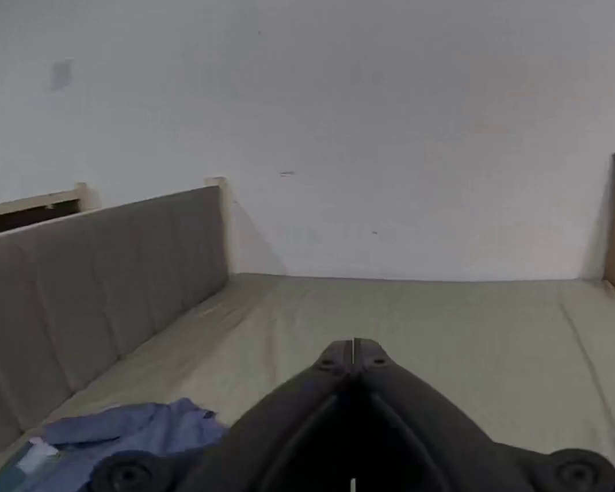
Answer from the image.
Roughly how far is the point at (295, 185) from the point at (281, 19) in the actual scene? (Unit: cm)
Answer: 62.9 cm
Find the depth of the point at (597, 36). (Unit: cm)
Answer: 70.1 cm
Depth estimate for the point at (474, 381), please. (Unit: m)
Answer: 0.578 m
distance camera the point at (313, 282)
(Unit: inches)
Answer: 46.8 in
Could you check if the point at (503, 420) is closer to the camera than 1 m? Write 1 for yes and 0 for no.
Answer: 1
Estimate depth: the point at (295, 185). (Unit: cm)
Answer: 116.8 cm
